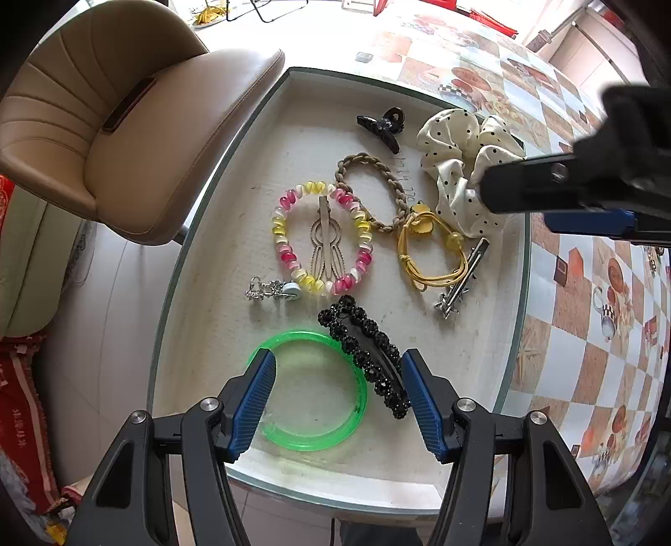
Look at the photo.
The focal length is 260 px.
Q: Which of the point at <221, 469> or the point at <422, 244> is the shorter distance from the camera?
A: point at <221, 469>
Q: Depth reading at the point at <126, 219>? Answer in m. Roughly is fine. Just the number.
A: 0.30
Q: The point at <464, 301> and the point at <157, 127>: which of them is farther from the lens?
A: point at <157, 127>
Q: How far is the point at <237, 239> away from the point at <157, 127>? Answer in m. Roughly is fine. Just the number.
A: 0.40
